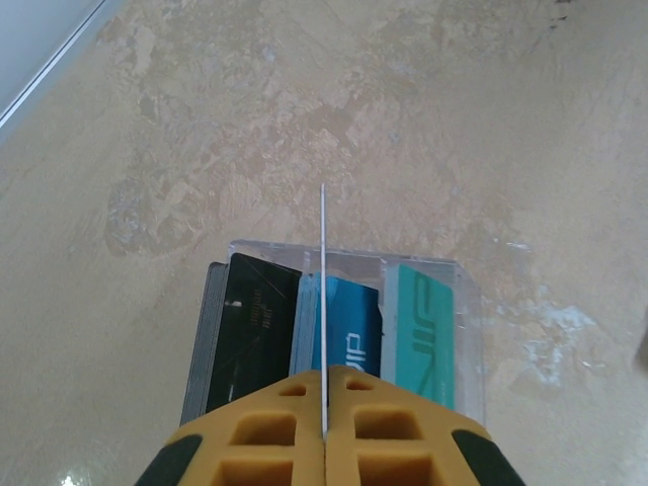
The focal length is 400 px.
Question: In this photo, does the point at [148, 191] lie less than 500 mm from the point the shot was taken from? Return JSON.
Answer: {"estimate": true}

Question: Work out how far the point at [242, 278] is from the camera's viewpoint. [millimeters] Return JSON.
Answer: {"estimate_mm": 161}

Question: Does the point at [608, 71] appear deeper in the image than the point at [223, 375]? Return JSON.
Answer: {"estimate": true}

